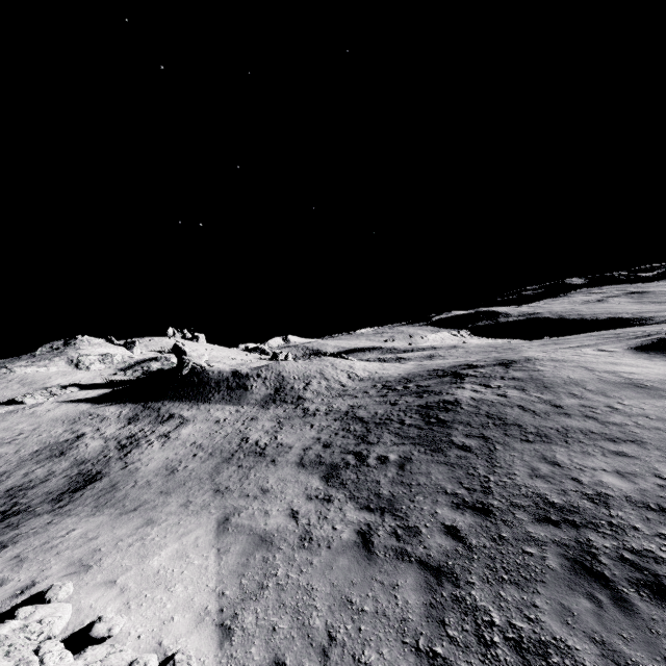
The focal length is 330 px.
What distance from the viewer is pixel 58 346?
52094 mm

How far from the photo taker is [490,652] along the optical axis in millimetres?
4770

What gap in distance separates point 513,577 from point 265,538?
17.7ft

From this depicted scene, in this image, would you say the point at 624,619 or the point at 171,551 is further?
the point at 171,551

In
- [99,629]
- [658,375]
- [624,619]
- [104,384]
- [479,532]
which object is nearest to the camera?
[624,619]

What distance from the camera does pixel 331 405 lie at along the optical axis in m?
22.2

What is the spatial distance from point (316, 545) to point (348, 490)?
2.50m

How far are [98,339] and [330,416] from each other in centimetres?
5298

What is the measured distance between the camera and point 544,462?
941cm

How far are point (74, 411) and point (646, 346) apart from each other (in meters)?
46.1

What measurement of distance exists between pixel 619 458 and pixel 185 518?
482 inches

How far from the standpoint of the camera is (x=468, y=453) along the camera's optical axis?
34.8ft

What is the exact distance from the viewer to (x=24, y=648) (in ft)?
15.4

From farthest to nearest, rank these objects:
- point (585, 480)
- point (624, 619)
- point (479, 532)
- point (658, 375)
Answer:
point (658, 375) → point (585, 480) → point (479, 532) → point (624, 619)

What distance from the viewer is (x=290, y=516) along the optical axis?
8.95m

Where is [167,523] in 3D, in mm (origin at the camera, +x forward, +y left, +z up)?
(9508, 4739, -5452)

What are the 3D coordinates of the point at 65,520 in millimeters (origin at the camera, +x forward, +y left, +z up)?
(10953, 8814, -6178)

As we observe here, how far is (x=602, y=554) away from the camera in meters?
6.00

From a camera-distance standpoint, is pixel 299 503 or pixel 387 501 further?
pixel 299 503

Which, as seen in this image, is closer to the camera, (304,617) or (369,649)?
(369,649)

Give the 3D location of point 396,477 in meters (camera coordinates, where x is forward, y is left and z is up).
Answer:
(10.09, -1.94, -4.37)

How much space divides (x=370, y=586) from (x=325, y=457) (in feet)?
21.8

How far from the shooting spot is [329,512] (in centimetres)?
889
